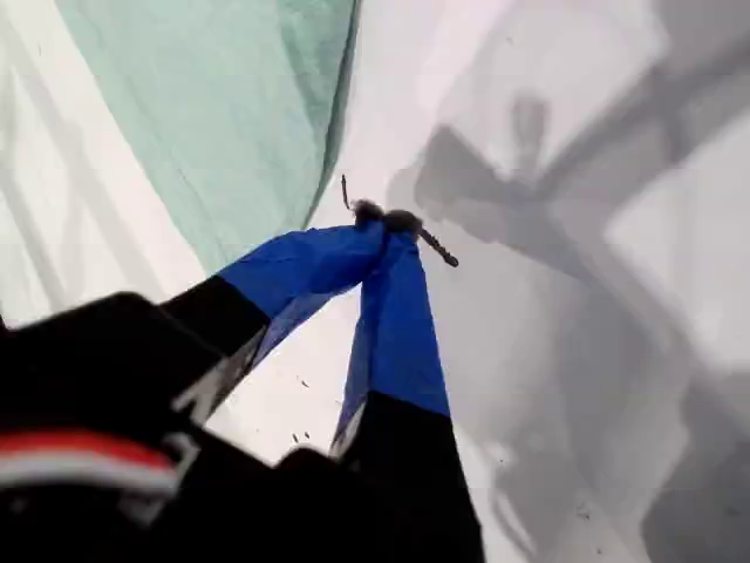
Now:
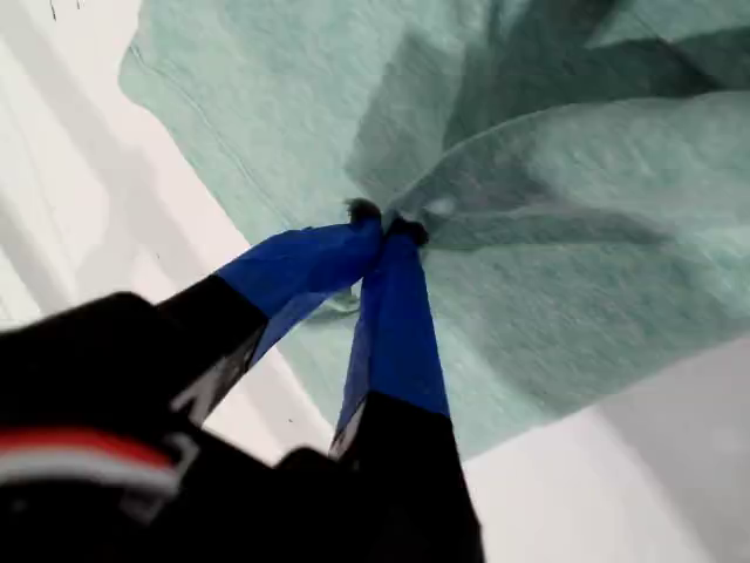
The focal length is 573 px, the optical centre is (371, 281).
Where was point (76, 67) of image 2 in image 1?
[17, 65]
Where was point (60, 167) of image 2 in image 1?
[16, 156]
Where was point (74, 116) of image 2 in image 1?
[19, 107]
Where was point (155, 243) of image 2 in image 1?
[63, 193]
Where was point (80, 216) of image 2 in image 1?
[28, 195]
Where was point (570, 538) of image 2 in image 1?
[300, 341]
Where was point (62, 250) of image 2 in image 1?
[23, 234]
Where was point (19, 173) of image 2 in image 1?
out of view
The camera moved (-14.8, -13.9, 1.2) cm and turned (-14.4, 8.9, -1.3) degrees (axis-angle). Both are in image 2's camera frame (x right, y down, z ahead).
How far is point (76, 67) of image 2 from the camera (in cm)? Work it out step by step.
Same point in image 1: (17, 65)
Lens distortion: small
Without the rotation = (17, 65) rotated by (14.4, -8.9, 1.3) degrees = (-185, -179)
Parallax in x = -185 - 76 = -261 px
Pixels from centre = -185 - 371 = -556 px
Depth = (focal length * move right - pixels from centre * move ahead) / parallax = (573 * (-14.8) - (-556) * 1.2) / (-261) = (-8480.4 - (-667.2)) / (-261) = -7813.2 / (-261) = 29.9 cm
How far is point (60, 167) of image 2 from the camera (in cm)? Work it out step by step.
Same point in image 1: (16, 156)
Lens distortion: small
Without the rotation = (16, 156) rotated by (14.4, -8.9, 1.3) degrees = (-164, -48)
Parallax in x = -164 - 60 = -224 px
Pixels from centre = -164 - 371 = -535 px
Depth = (focal length * move right - pixels from centre * move ahead) / parallax = (573 * (-14.8) - (-535) * 1.2) / (-224) = (-8480.4 - (-642)) / (-224) = -7838.4 / (-224) = 35.0 cm
